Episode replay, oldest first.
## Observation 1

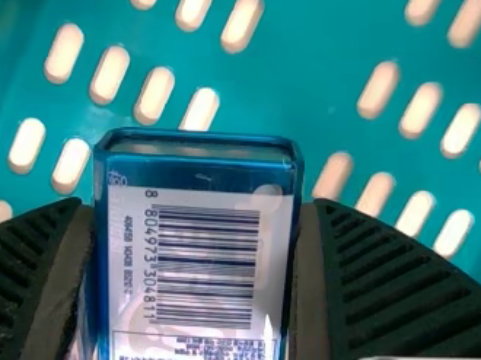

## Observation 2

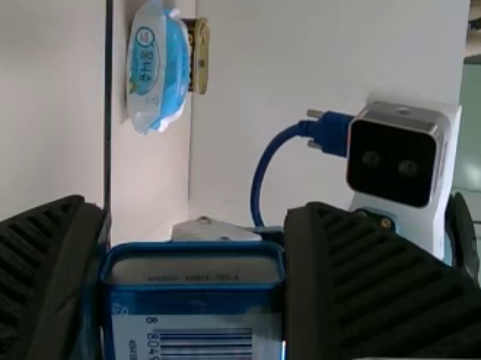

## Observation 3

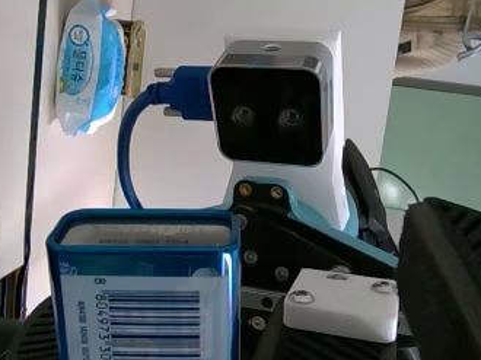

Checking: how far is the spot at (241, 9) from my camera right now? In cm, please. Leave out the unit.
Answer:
81.9
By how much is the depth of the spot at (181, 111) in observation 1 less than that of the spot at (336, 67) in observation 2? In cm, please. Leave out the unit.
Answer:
61.7
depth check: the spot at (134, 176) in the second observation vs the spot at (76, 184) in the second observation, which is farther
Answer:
spot at (134, 176) in the second observation
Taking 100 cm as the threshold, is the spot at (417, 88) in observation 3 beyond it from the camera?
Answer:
Yes
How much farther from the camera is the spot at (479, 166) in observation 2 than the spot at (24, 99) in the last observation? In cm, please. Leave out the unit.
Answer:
208.8
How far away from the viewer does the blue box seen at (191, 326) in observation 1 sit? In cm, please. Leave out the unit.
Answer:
11.7
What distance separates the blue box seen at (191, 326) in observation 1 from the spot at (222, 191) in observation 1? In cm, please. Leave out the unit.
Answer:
3.0
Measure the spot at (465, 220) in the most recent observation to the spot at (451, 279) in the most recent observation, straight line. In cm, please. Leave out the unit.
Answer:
1.7
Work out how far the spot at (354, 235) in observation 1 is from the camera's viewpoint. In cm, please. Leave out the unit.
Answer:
10.9
